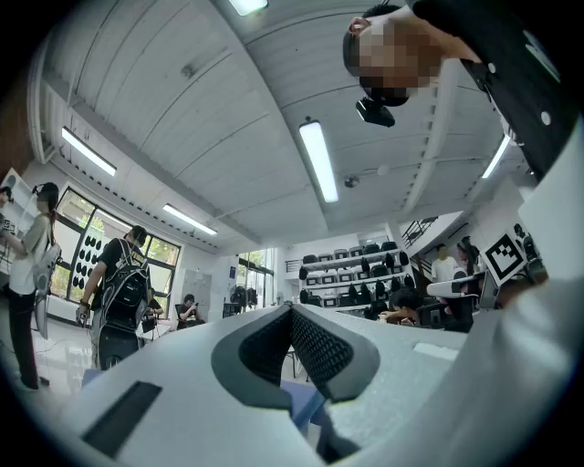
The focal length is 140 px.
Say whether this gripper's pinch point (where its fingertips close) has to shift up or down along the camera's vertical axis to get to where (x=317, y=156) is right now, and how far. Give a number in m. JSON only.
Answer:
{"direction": "up", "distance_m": 0.907}

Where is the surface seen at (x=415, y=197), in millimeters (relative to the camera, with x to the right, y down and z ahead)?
(2465, -779, 2181)

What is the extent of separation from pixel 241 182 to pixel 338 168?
1531 millimetres

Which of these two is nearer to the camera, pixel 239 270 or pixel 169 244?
pixel 169 244

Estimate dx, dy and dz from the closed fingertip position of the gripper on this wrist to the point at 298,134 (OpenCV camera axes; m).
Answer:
(0.072, -1.270, 1.327)

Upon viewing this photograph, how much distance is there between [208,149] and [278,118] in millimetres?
1054

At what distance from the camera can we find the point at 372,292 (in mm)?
2262

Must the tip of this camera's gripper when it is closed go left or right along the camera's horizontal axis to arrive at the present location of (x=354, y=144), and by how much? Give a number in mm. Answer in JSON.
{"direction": "right", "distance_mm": 800}

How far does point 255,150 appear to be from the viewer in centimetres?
161.2

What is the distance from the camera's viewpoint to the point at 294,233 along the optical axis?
3.762 metres

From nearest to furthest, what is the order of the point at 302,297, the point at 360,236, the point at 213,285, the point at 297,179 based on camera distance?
the point at 297,179 → the point at 302,297 → the point at 213,285 → the point at 360,236

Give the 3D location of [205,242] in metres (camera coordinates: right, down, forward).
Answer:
(-2.907, 0.197, 4.240)

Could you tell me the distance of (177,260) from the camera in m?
3.485

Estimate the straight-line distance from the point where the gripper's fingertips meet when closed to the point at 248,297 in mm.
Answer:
6111

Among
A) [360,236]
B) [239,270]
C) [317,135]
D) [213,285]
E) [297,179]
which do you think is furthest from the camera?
[360,236]

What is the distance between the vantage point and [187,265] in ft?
11.954

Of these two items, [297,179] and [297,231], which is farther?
[297,231]

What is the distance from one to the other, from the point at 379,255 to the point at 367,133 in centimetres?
201.8

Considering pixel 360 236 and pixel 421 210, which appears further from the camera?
pixel 360 236

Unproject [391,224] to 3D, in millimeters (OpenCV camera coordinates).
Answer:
(2246, -262, 2767)

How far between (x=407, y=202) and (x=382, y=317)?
8.639 ft

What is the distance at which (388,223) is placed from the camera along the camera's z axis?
280.6cm

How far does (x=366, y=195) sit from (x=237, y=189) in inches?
93.38

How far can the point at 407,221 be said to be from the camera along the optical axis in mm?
2737

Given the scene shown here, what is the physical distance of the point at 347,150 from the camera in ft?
5.271

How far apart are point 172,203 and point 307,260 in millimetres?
3208

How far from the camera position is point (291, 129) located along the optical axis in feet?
4.488
